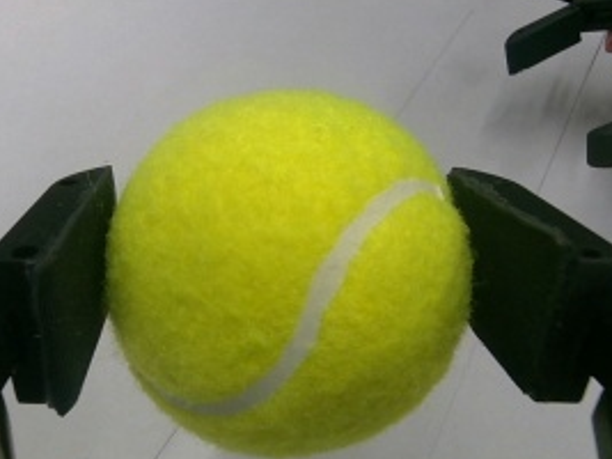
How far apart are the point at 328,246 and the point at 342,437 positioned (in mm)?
35

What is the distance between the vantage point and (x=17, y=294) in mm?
70

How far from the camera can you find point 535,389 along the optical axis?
0.290 feet

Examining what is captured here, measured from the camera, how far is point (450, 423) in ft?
0.716

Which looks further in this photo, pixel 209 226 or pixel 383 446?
pixel 383 446

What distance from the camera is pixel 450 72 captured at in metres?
0.365

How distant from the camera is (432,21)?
0.399 metres

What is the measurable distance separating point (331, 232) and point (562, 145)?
310mm

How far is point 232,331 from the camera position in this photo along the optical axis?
78 mm

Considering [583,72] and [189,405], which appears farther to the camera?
[583,72]

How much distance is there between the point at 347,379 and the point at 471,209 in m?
0.046

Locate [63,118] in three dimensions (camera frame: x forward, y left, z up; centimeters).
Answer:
(27.4, 14.0, 6.4)

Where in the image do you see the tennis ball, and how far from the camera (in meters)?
(289, 274), 0.077 meters

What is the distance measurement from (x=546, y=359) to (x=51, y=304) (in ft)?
0.264

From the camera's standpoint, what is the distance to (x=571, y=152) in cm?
33.7

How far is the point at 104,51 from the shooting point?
1.025 feet

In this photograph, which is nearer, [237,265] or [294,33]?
[237,265]

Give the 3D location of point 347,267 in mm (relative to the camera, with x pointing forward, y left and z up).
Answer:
(78, -6, -6)
